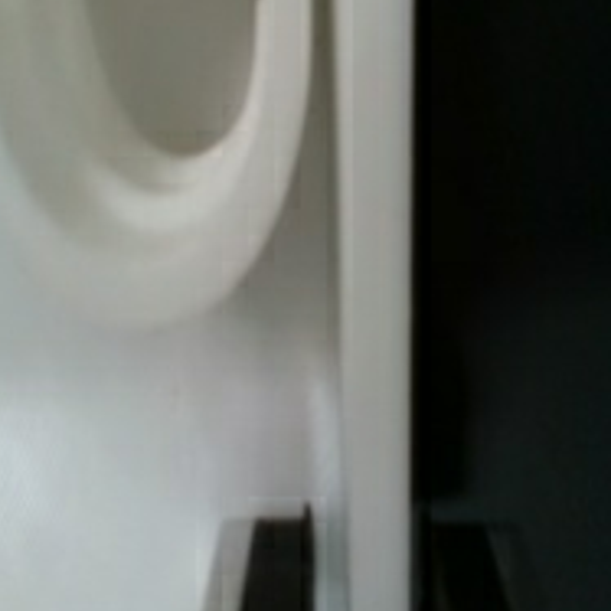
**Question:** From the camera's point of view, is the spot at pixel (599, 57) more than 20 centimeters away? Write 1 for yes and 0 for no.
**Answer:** 0

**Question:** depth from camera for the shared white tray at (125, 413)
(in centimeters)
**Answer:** 9.3 centimeters

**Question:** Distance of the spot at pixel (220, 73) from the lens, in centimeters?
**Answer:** 8.0 centimeters

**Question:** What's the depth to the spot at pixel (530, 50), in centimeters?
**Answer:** 8.0 centimeters

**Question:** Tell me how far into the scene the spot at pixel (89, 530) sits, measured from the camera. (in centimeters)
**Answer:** 9.9 centimeters

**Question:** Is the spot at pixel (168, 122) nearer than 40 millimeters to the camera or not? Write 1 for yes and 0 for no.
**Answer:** 0

